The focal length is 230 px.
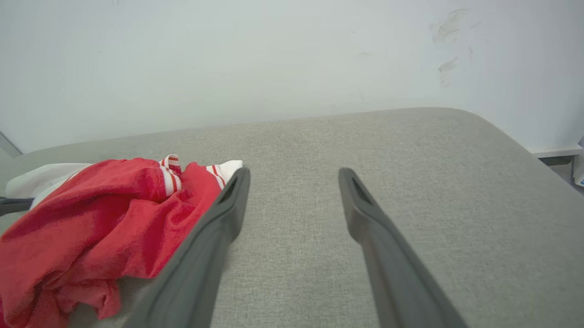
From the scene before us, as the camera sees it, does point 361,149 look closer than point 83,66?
Yes

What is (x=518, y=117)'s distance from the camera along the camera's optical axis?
603 millimetres

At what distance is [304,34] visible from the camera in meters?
0.505

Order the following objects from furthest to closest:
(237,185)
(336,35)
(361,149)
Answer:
1. (336,35)
2. (361,149)
3. (237,185)

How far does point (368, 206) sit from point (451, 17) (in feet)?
1.987

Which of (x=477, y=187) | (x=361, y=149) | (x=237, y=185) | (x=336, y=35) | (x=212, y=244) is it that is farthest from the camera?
(x=336, y=35)

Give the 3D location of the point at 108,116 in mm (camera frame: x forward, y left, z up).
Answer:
(648, 546, 132)

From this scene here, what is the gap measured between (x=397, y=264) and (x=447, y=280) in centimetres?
18.0

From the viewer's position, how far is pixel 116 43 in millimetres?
525

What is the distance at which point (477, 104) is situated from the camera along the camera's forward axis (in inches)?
23.08

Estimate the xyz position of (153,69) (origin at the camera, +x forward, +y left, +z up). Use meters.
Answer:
(0.559, 0.352, 0.236)

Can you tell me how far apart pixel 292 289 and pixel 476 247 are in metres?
0.177

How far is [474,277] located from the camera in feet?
0.608

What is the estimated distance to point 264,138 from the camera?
39.0cm

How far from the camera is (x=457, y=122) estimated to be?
0.379 m

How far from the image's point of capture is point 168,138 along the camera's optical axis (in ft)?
1.447

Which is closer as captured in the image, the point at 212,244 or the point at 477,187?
the point at 212,244

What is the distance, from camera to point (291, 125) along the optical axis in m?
0.429

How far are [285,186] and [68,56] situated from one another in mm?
695

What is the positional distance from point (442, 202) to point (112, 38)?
745mm

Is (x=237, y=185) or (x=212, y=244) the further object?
(x=237, y=185)

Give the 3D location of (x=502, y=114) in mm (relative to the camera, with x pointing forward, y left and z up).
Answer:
(601, -592, 131)

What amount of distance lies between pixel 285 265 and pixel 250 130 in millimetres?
281
